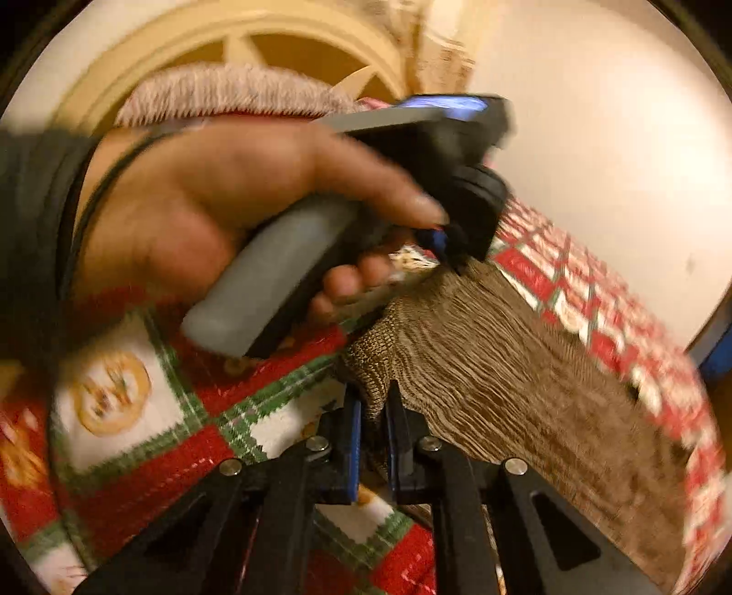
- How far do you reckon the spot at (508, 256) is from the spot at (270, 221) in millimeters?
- 362 millimeters.
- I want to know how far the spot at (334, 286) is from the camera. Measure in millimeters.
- 99 millimeters.
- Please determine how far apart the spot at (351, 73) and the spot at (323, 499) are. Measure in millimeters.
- 1173 millimeters.
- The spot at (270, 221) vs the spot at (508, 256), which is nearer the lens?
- The spot at (270, 221).
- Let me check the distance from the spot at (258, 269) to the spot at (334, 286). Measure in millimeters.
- 29 millimeters.
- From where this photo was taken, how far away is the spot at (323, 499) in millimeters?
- 62 millimeters.
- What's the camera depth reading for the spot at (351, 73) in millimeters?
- 755 millimeters.
